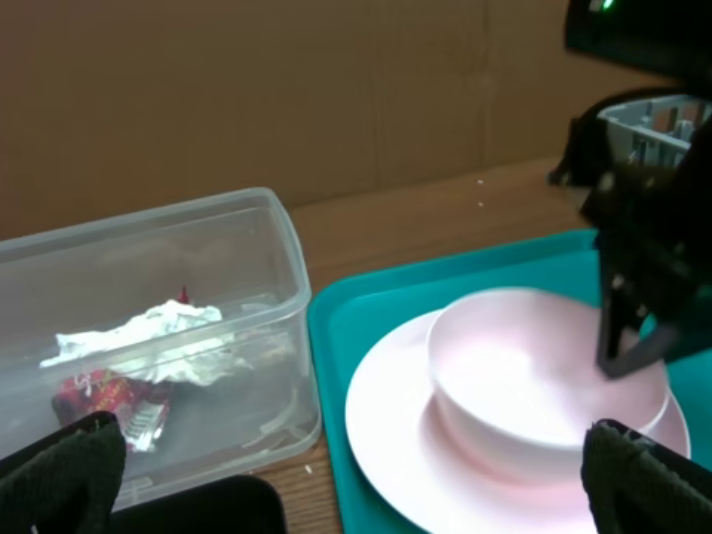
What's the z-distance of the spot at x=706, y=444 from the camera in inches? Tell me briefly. In this image, the depth of the spot at x=706, y=444 is roughly 10.4 inches.
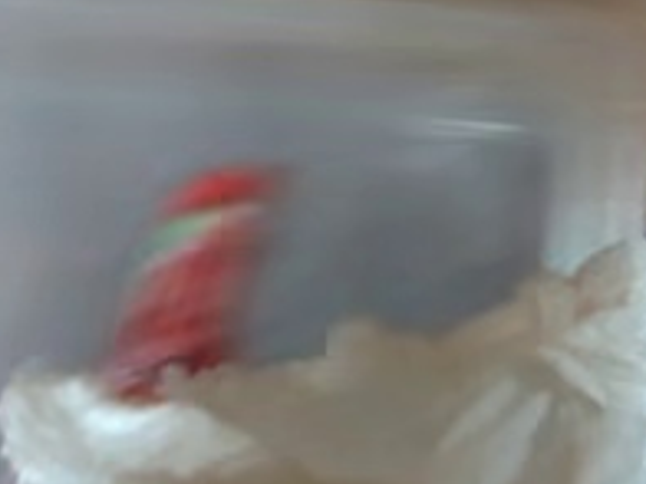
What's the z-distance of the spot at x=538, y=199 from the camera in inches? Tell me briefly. In this image, the depth of the spot at x=538, y=199 is roughly 11.8 inches.
